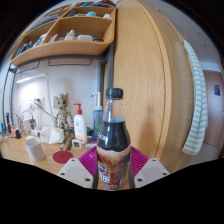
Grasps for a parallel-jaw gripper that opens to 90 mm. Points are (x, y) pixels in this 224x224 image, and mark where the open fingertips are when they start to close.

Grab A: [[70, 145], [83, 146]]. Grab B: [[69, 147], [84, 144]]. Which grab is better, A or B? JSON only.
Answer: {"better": "A", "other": "blocked"}

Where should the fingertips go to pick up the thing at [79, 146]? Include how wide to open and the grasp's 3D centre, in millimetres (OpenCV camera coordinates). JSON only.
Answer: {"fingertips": [[68, 145], [86, 145]], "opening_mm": 85, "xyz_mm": [-162, 157, 356]}

